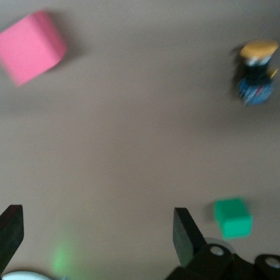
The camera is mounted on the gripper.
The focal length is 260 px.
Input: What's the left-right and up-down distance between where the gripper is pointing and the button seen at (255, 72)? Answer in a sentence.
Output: The alignment correction needed for the button seen at (255, 72) in the gripper's frame is 19.8 cm right and 11.6 cm up.
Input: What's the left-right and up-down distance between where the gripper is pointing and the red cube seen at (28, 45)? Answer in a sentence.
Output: The alignment correction needed for the red cube seen at (28, 45) in the gripper's frame is 8.7 cm left and 13.9 cm up.
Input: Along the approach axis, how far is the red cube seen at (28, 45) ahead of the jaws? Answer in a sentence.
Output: Ignoring sideways offset, the red cube seen at (28, 45) is ahead of the fingertips along the gripper's pointing direction by 13.2 cm.
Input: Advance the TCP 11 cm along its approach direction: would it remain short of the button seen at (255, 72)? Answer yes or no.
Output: yes
